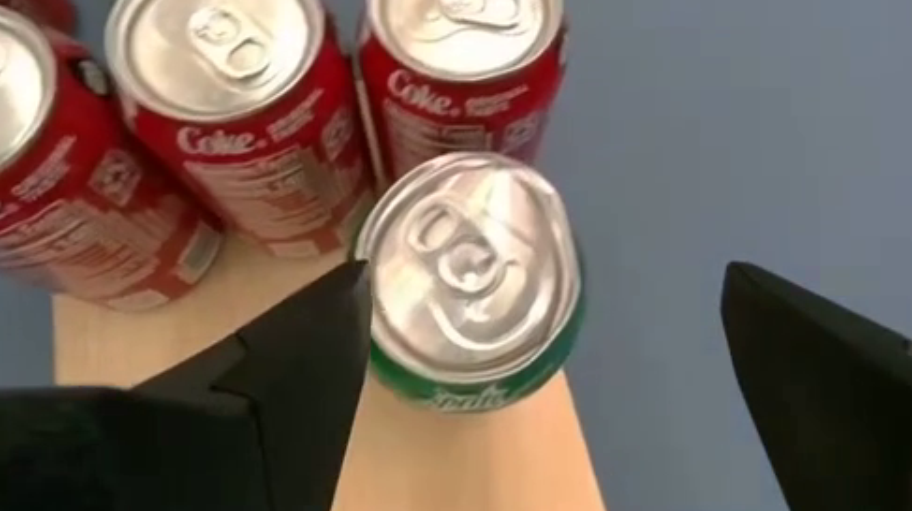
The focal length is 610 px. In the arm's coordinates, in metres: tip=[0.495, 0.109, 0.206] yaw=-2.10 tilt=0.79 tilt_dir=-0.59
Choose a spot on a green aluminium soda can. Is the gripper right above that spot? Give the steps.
Green aluminium soda can: at (463, 242)
Where the gripper would land: (538, 329)
Error right in the picture ≈ -0.018 m
Error up in the picture ≈ 0.019 m
Picture right, in the arm's axes = (cos(yaw), sin(yaw)) = (cos(-2.10), sin(-2.10)) = (-0.505, -0.863)
Picture up, in the arm's axes = (-sin(yaw), cos(yaw)) = (0.863, -0.505)
Move = error right × picture right + error up × picture up = -0.018 × (-0.505, -0.863) + 0.019 × (0.863, -0.505) = (0.025, 0.006) m
Goal = tip + move = (0.495, 0.109) + (0.025, 0.006) = (0.520, 0.115) m
Distance to move = √(0.025² + 0.006²) = 0.026 m
Lined up (within 0.02 m)? 0.026 ≥ 0.02, so no
